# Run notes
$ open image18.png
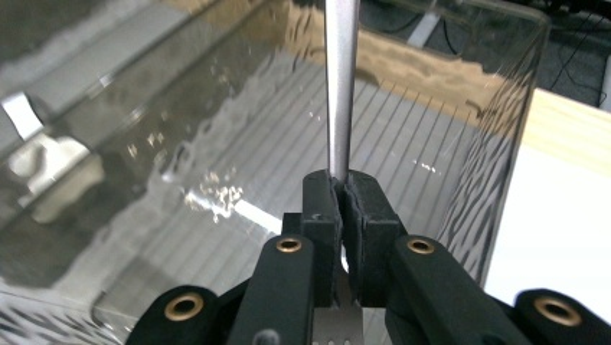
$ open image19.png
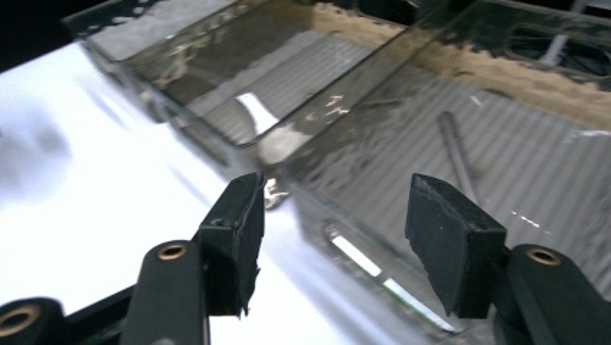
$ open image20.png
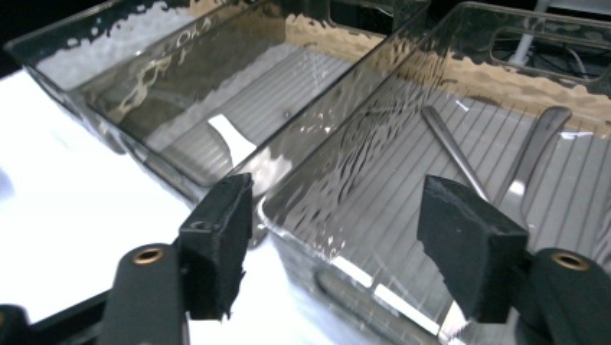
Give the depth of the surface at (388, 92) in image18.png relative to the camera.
9.9 inches

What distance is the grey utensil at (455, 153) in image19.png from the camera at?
10.4 inches

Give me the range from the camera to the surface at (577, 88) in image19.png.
10.7 inches

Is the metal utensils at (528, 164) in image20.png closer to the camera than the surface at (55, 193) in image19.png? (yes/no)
yes

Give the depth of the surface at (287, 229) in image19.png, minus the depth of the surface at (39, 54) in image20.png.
-4.0 inches

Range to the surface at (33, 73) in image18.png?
9.9 inches

